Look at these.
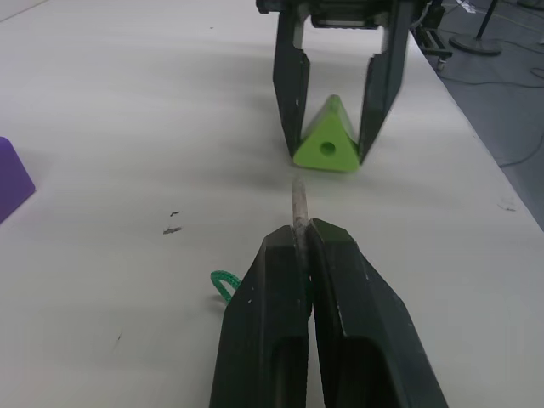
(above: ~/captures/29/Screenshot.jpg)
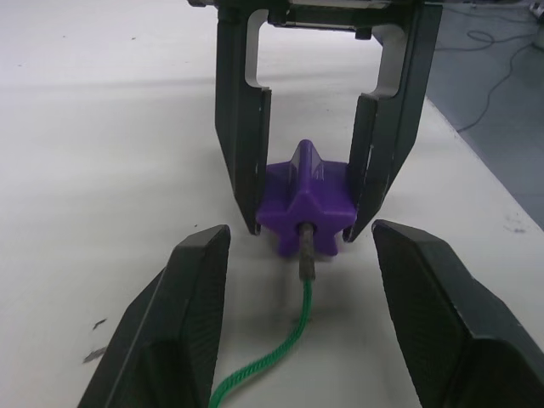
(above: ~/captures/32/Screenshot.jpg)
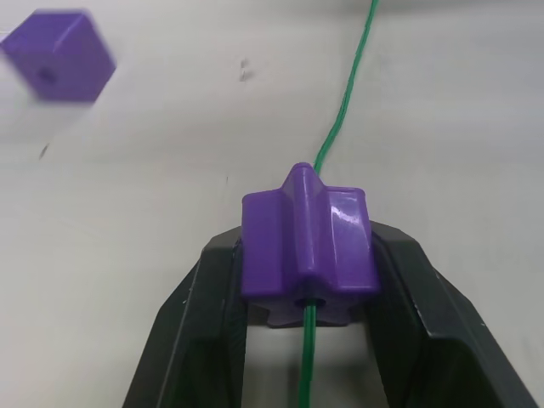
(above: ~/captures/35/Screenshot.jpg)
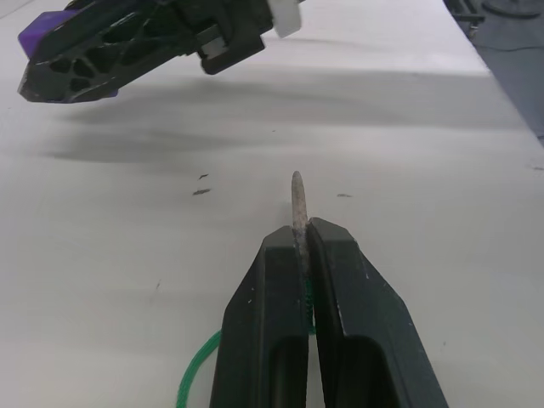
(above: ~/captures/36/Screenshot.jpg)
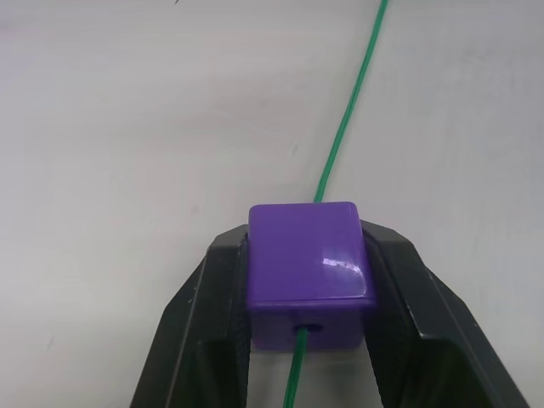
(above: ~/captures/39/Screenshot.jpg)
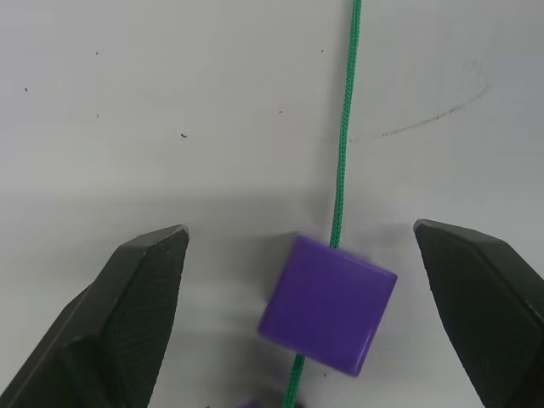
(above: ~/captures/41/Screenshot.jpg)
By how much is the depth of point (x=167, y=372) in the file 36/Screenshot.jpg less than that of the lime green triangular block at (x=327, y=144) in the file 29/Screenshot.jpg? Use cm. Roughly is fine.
7 cm
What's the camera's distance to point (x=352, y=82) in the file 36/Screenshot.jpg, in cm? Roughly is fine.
roughly 22 cm
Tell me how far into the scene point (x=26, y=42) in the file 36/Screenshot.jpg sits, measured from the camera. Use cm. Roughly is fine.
roughly 13 cm
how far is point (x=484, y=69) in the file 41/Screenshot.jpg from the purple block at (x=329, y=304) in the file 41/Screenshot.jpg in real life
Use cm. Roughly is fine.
roughly 10 cm
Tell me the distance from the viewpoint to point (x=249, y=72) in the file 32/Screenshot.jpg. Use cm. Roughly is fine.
roughly 10 cm
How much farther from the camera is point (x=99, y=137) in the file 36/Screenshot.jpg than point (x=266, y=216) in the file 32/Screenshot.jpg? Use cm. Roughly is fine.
7 cm
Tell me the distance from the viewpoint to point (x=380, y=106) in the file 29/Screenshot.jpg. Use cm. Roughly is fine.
roughly 15 cm
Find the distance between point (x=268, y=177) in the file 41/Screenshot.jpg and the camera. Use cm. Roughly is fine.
roughly 11 cm
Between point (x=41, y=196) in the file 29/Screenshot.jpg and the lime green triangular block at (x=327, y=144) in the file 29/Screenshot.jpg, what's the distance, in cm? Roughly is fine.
roughly 14 cm
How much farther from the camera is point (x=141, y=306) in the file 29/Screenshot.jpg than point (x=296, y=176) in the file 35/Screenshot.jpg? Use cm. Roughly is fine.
4 cm
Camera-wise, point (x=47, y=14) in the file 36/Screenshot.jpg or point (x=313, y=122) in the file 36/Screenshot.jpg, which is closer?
point (x=47, y=14) in the file 36/Screenshot.jpg
